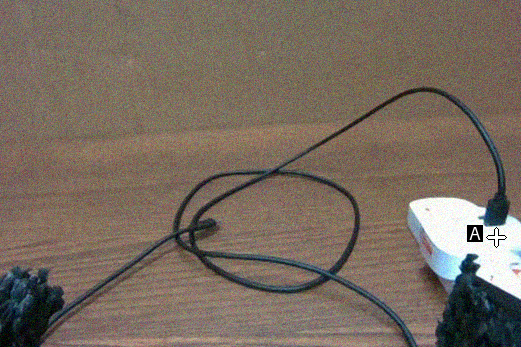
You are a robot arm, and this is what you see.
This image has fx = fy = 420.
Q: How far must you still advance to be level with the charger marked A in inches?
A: 6.5 in
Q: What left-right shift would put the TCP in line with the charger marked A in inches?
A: Right 6.8 in
